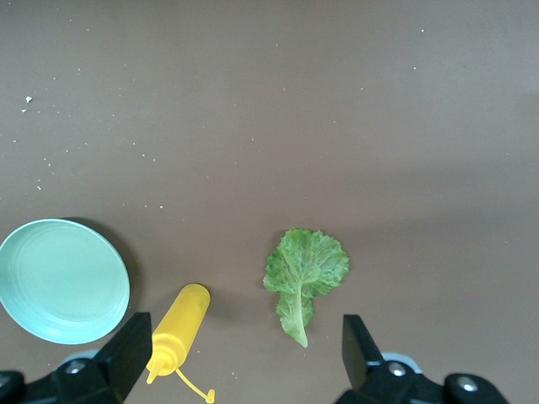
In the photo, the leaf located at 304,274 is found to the right of the gripper.
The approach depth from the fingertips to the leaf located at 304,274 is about 11.6 inches.
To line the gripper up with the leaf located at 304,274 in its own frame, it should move 2.4 inches to the right and 3.0 inches down.
